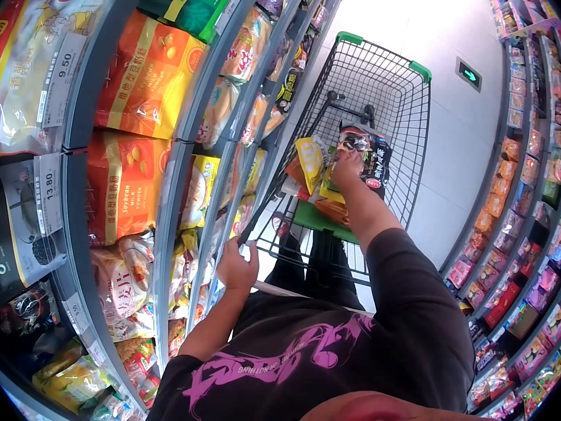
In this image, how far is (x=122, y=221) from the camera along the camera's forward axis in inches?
12.50

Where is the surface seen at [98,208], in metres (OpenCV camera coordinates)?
(-0.298, 0.002, 0.264)

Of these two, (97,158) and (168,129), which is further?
(168,129)

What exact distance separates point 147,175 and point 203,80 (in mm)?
217

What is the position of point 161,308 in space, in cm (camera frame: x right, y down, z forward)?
(-38.3, 32.5, 57.9)

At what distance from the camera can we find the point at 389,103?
78.4 centimetres

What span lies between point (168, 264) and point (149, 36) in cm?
53.8

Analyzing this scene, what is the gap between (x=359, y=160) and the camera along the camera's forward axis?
77.9cm

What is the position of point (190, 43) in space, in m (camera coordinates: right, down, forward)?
(-0.158, -0.288, 0.270)

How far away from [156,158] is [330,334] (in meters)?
0.41

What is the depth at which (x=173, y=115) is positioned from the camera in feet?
1.10

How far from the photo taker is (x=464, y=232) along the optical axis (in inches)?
49.75

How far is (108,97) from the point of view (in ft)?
0.73

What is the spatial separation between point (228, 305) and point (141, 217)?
0.999 feet

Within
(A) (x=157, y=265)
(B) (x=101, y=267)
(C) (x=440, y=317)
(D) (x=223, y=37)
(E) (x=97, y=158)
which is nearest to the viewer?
(C) (x=440, y=317)

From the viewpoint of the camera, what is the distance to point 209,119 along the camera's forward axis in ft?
1.96

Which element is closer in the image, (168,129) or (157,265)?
(168,129)

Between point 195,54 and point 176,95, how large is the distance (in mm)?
86

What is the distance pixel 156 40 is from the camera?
8.82 inches

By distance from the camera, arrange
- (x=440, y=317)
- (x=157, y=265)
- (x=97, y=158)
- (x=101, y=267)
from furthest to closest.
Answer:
(x=157, y=265) > (x=101, y=267) > (x=97, y=158) > (x=440, y=317)

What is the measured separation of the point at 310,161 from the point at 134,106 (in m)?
0.64

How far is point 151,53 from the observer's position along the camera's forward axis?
0.752 ft

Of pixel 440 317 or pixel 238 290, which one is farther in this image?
pixel 238 290
